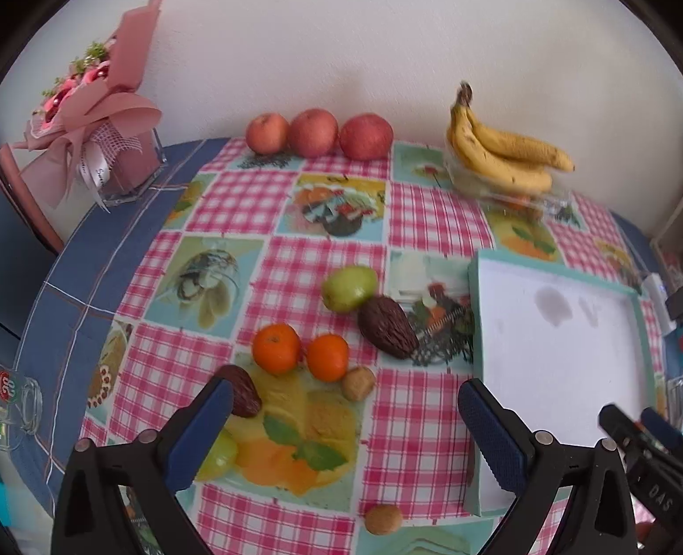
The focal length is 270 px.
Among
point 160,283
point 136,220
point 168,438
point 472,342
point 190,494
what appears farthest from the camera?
point 136,220

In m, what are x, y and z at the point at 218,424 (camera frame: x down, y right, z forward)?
(0.056, -0.048, 0.086)

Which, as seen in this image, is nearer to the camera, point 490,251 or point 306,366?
point 306,366

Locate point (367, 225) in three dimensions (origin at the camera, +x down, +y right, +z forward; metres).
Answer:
(-0.057, 0.028, 0.291)

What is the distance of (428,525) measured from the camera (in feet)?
0.431

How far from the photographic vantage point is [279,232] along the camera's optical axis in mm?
287

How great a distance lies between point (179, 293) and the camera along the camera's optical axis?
248 millimetres

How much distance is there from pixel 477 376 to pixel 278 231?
0.790ft

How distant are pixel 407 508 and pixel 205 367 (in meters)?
0.202

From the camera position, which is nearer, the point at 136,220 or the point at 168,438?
the point at 168,438

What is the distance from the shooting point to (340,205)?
30.9 centimetres

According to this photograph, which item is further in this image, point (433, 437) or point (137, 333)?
point (137, 333)

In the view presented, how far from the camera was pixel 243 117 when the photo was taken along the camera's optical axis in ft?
1.363

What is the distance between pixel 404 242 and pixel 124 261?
0.354 meters

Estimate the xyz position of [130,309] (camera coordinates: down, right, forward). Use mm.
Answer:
(31, -237, 235)

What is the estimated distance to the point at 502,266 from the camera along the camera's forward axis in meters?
0.242

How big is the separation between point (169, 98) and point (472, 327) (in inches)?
24.88

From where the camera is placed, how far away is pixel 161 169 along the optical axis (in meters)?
0.395

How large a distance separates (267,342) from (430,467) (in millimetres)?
157

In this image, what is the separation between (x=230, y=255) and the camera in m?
0.273

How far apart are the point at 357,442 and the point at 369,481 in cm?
3.3

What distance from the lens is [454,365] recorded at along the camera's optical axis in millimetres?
207

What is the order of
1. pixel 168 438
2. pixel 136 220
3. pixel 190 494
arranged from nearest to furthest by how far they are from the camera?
pixel 168 438 → pixel 190 494 → pixel 136 220
